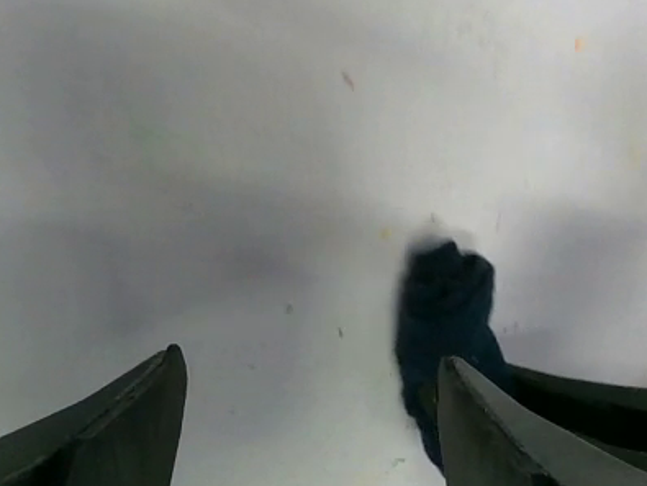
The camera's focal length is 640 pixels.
Give an estimate of the distance between the point at 397,48 and the point at 122,442. Use cm.
Answer:
15.0 cm
Answer this for the image: the point at 30,372 closer to the camera than the point at 397,48? (yes/no)
Answer:
Yes
Check whether the distance from the camera to the point at 552,475 exceeds 5 cm. (yes/no)
Answer:
Yes
Between the point at 274,100 and the point at 552,475, how far is it? Use cm.
Answer:
13.8 cm
